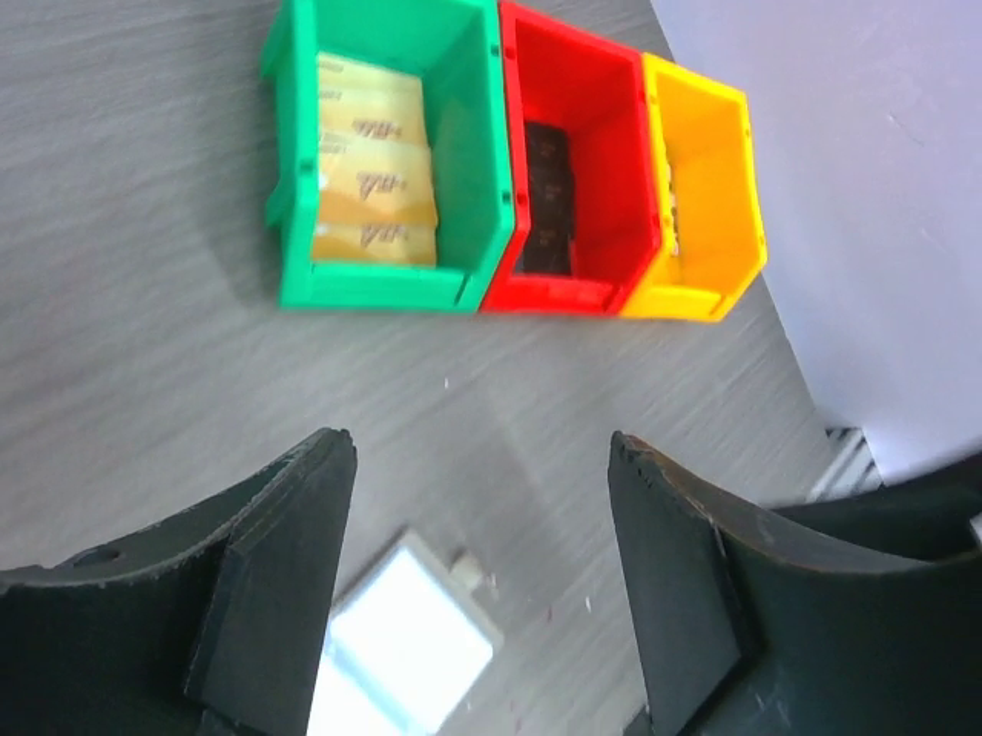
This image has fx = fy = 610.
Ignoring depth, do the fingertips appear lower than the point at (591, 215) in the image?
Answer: Yes.
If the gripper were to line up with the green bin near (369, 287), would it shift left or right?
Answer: Should be left.
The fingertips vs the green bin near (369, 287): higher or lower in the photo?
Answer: In the photo, the fingertips appear lower than the green bin near (369, 287).
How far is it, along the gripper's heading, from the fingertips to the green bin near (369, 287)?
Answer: Approx. 16.5cm.
